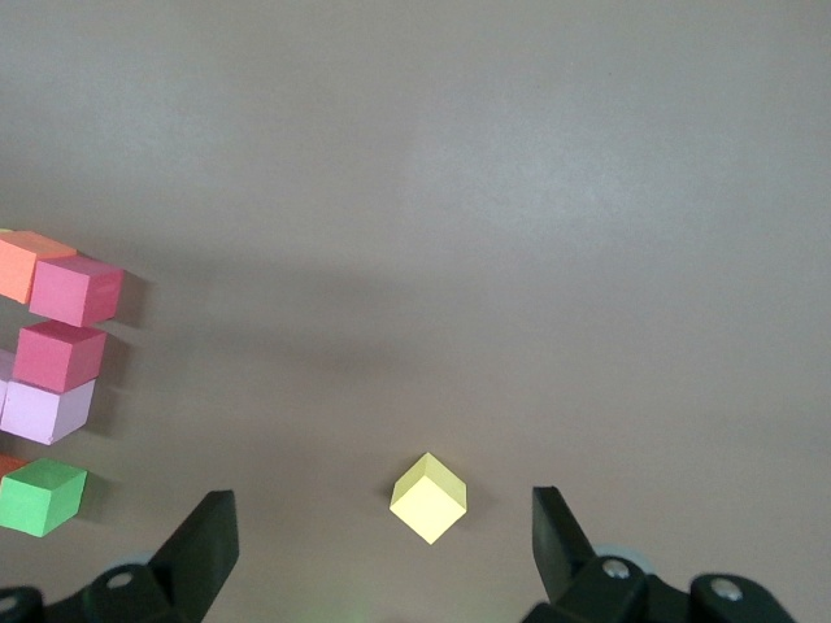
Operator: The yellow block at (429, 496) from the deep pink block at (59, 356), distance? No need to be exact.
Robot: I get 44 centimeters.
Operator: Do you know how wide the yellow block at (429, 496) is? No need to be exact.
Robot: I'd estimate 8 centimeters.
Operator: Tell me how far into the scene the yellow block at (429, 496) sits, measured from the camera. No need to be exact.
Robot: 56 centimeters or so.
